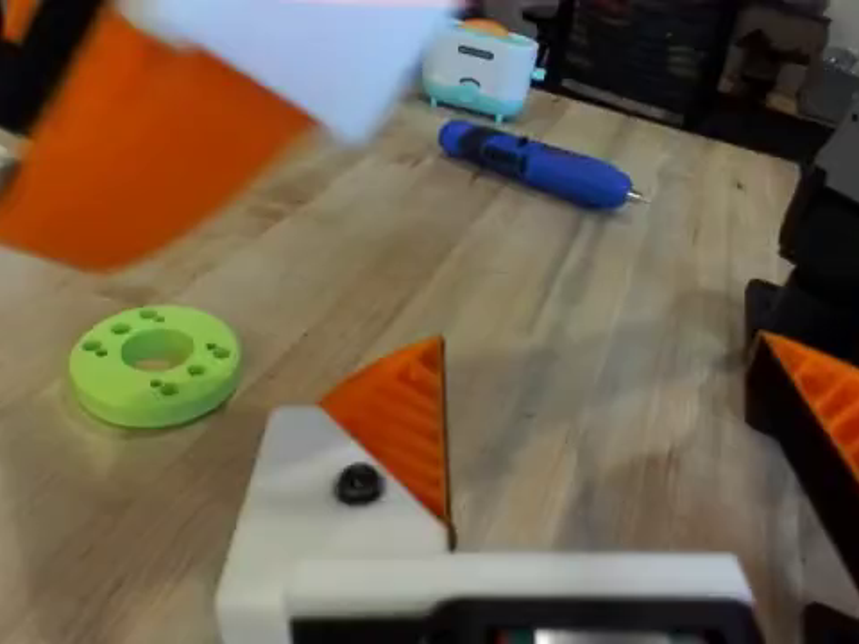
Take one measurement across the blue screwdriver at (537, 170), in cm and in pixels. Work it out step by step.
Real size ~ 4.3 cm
Opposite edges: (532, 187), (546, 145)
Size in pixels = sqrt((546 - 532)**2 + (187 - 145)**2) = 44 px
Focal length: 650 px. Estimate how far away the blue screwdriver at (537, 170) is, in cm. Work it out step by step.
Depth = focal length * real size / size in pixels = 650 * 4.3 / 44 = 63.5 cm
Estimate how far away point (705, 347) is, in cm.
49.3
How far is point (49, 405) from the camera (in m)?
0.347
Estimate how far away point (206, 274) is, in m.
0.462
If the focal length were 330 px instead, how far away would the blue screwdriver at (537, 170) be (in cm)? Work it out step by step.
Depth = focal length * real size / size in pixels = 330 * 4.3 / 44 = 32.2 cm
